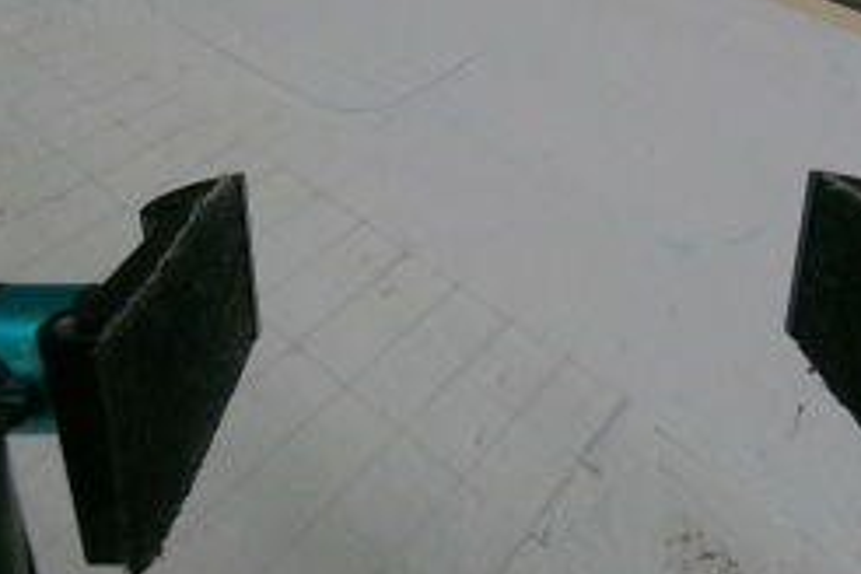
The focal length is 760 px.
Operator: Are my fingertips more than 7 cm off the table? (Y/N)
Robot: Y
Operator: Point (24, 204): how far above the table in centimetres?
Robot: 0.0
